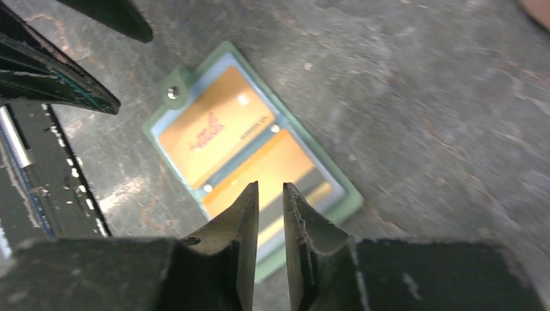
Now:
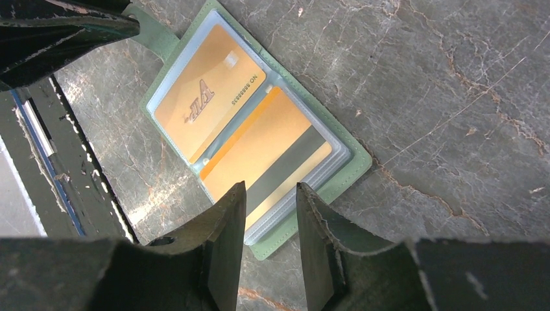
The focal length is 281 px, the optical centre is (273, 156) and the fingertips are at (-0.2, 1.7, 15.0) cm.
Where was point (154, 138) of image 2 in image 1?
[153, 160]
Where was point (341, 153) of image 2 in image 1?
[337, 191]
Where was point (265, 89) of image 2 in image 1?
[272, 129]
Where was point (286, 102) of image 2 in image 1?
[292, 143]
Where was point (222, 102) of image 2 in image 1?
[230, 136]
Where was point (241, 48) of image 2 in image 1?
[253, 90]
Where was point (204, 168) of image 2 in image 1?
[207, 195]
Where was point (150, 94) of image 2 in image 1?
[155, 119]
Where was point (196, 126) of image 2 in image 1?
[202, 154]
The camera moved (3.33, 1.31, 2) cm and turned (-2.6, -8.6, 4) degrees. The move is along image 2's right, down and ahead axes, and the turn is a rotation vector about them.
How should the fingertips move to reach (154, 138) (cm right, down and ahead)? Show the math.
In image 1: (153, 160)
Lens distortion: small
With the camera's turn undone = (153, 160) rotated by (2.6, 8.6, -4) degrees = (200, 154)
Shift in x = 200 - 154 = 46 px
Pixels from centre = 200 - 273 = -73 px
Depth = (focal length * move right - pixels from centre * move ahead) / shift = (281 * 3.33 - (-73) * 2) / 46 = (935.73 - (-146)) / 46 = 1081.73 / 46 = 23.5 cm
Right of the camera = (x - centre x) * depth / focal length = (154 - 273) * 23.5 / 281 = -10.0 cm
Down from the camera = (y - centre y) * depth / focal length = (138 - 156) * 23.5 / 281 = -1.5 cm
Offset = (right, down, depth) - fingertips = (-10.0, -1.5, 23.5) - (-0.2, 1.7, 15.0) = (-9.8, -3.2, 8.5) cm
Between the fingers? no
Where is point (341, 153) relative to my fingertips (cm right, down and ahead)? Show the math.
In image 1: (337, 191)
Lens distortion: small
With the camera's turn undone = (337, 191) rotated by (2.6, 8.6, -4) degrees = (385, 173)
Shift in x = 385 - 341 = 44 px
Pixels from centre = 385 - 273 = 112 px
Depth = (focal length * move right - pixels from centre * move ahead) / shift = (281 * 3.33 - 112 * 2) / 44 = (935.73 - 224) / 44 = 711.73 / 44 = 16.2 cm
Right of the camera = (x - centre x) * depth / focal length = (341 - 273) * 16.2 / 281 = 3.9 cm
Down from the camera = (y - centre y) * depth / focal length = (153 - 156) * 16.2 / 281 = -0.2 cm
Offset = (right, down, depth) - fingertips = (3.9, -0.2, 16.2) - (-0.2, 1.7, 15.0) = (4.1, -1.9, 1.2) cm
Between the fingers? no
